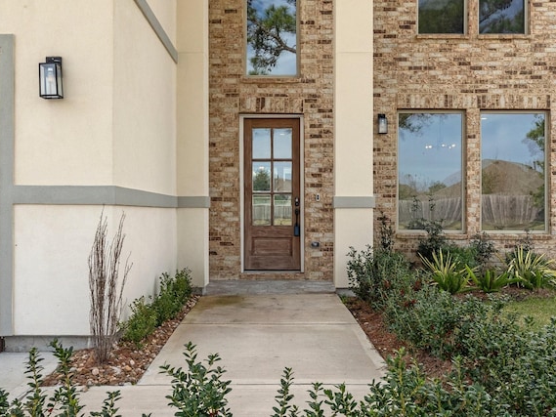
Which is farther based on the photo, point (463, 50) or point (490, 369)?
point (463, 50)

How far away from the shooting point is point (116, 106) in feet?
14.6

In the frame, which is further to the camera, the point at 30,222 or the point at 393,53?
the point at 393,53

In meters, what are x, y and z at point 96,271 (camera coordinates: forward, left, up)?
(4.10, 1.60, -0.55)

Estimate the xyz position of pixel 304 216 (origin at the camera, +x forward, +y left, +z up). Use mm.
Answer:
(7799, -440, -130)

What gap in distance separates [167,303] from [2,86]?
110 inches

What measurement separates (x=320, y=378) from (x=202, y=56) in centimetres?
517

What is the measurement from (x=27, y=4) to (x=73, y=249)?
232 centimetres

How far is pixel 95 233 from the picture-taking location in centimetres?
430

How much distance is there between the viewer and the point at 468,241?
811 cm

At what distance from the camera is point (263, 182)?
26.0 feet

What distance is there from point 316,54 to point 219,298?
427 centimetres

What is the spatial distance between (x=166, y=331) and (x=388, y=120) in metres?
5.18

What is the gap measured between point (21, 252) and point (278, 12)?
5.86 metres

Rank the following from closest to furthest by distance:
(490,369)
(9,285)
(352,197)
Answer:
(490,369) → (9,285) → (352,197)

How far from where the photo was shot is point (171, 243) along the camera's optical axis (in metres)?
6.77

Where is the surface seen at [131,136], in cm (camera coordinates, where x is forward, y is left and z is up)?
(489, 154, 76)

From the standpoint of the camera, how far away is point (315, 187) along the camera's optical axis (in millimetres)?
7762

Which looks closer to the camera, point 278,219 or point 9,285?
point 9,285

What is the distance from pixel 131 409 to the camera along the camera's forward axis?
10.3ft

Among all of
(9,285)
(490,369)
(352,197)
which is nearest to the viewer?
(490,369)

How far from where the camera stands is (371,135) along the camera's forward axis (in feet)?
23.1

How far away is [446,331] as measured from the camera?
150 inches
